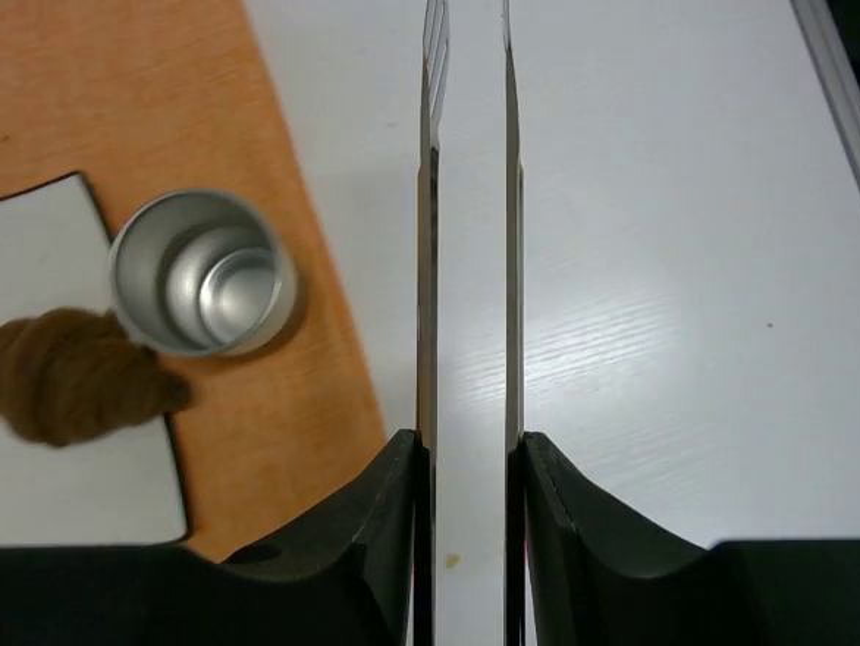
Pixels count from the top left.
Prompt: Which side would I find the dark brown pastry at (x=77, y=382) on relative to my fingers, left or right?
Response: left

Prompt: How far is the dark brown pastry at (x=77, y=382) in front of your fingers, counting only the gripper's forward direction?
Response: roughly 9.3 centimetres

